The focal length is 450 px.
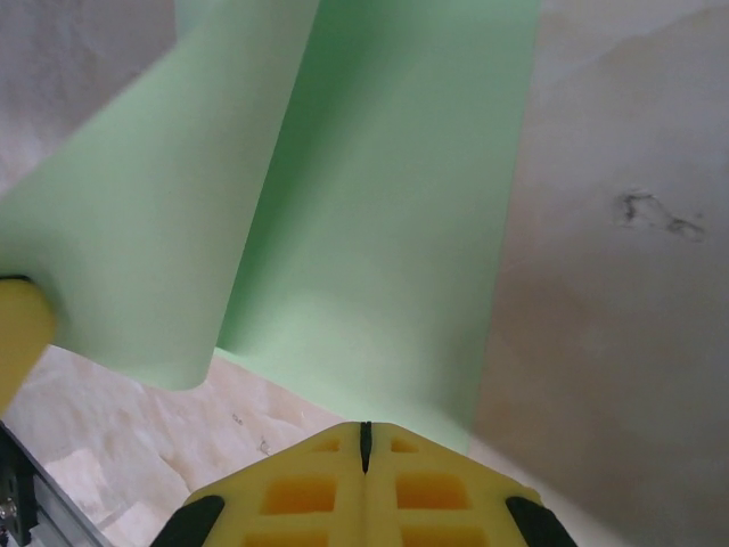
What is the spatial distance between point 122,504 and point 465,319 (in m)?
0.21

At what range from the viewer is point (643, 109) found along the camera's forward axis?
0.236 feet

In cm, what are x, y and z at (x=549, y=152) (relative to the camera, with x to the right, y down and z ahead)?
(3.4, -2.3, 8.1)

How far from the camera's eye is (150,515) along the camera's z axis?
0.669 ft

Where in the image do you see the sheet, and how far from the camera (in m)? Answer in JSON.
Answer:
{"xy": [387, 228], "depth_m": 0.104}

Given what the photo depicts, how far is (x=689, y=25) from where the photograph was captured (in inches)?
2.63

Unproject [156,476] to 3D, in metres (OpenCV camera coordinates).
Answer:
(-0.091, 0.087, 0.194)

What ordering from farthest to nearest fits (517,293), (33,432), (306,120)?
1. (33,432)
2. (306,120)
3. (517,293)

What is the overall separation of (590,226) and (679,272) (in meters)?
0.02

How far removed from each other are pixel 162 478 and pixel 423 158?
0.18 meters

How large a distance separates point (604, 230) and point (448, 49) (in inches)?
1.82

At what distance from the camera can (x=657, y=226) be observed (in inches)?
2.89

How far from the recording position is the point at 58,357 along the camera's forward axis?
0.781ft

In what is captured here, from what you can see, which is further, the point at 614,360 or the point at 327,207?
the point at 327,207

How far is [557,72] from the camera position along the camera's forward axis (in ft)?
0.26

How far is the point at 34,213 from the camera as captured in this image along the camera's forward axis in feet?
0.26

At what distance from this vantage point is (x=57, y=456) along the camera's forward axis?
0.870 ft

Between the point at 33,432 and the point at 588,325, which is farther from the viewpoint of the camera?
the point at 33,432
